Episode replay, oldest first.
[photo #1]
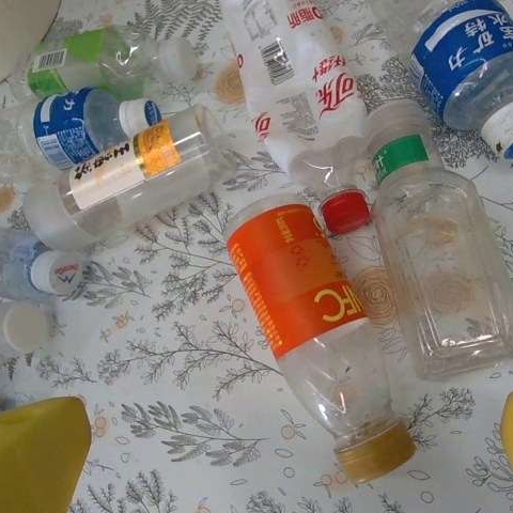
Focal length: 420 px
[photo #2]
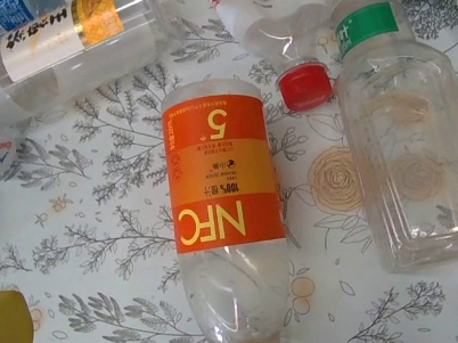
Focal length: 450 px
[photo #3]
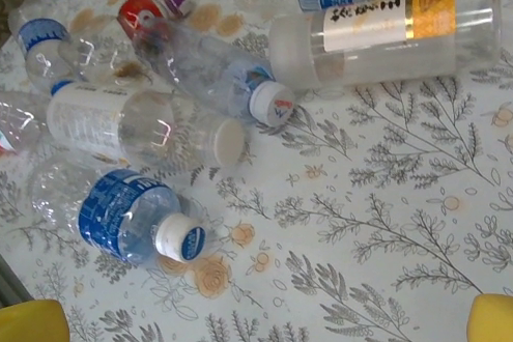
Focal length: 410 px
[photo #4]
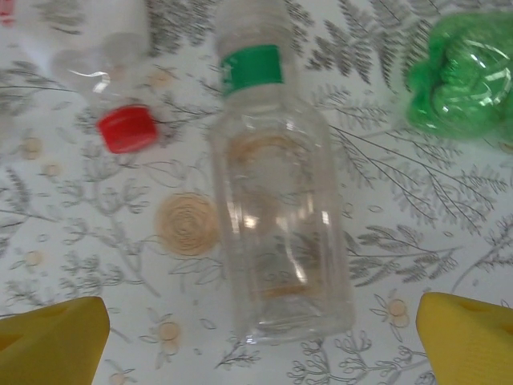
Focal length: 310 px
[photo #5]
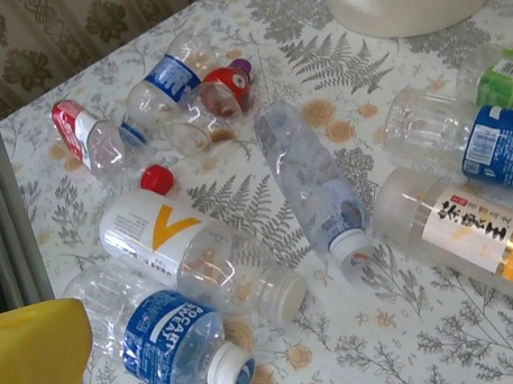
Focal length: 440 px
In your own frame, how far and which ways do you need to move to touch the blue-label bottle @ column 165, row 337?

9.3 centimetres to the left, 16.9 centimetres down and 14.7 centimetres forward

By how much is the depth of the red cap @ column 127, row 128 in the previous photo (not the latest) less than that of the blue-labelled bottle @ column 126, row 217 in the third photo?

11.5 centimetres

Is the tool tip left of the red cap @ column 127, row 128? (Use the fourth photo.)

nope

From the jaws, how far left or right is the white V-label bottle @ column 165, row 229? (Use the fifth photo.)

10.9 centimetres to the left

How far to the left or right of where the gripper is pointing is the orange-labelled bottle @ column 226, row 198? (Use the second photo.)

1.0 centimetres to the left

